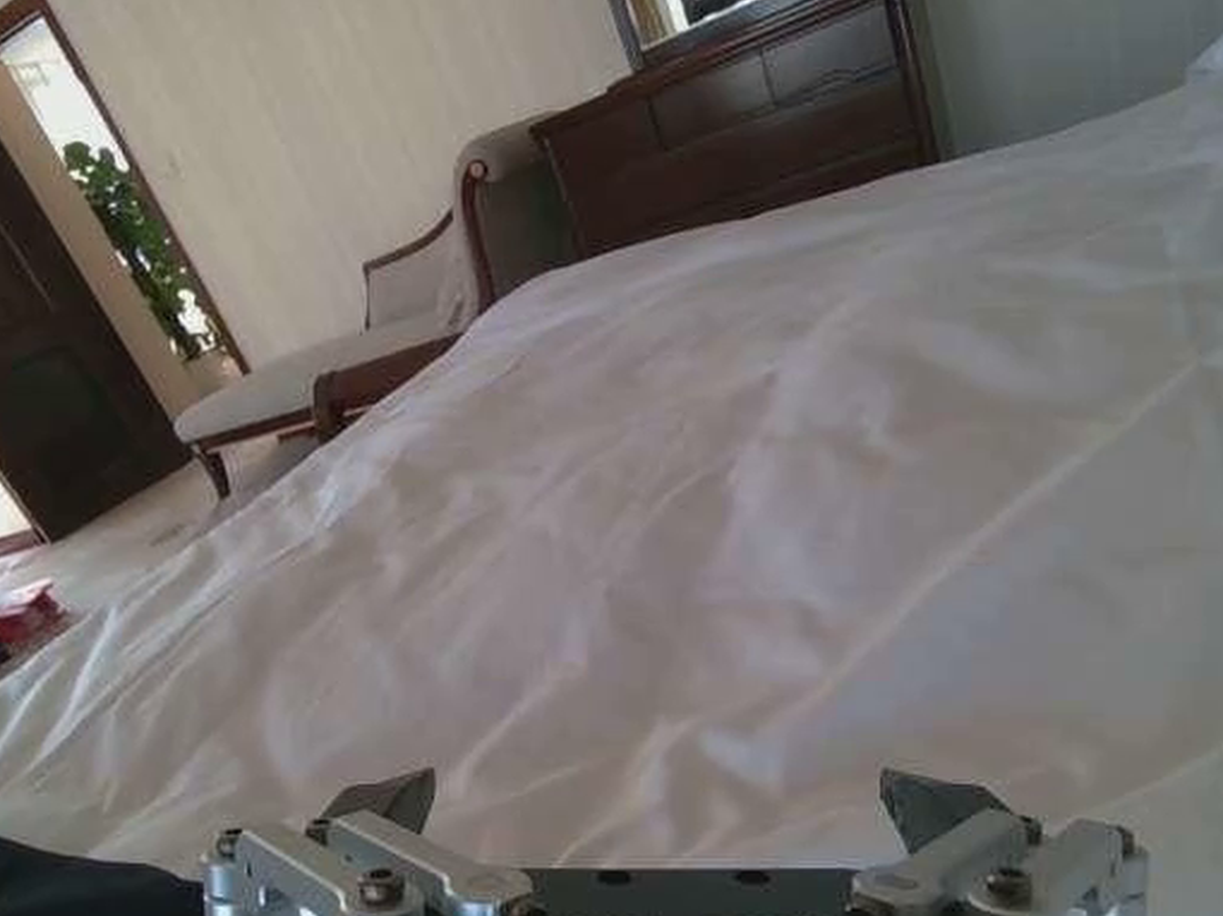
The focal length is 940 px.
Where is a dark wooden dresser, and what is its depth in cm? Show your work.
Position in the image: (794, 109)
Edge pixels: (555, 167), (917, 64)
Size in pixels = √((917 - 555)² + (167 - 64)²) = 376 px
Actual size ≈ 110.9 cm
Distance = focal length · actual size / size in pixels = 940 · 110.9 / 376 = 277.2 cm
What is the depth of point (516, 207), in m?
3.078
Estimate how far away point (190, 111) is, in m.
3.892
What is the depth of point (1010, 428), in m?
0.506
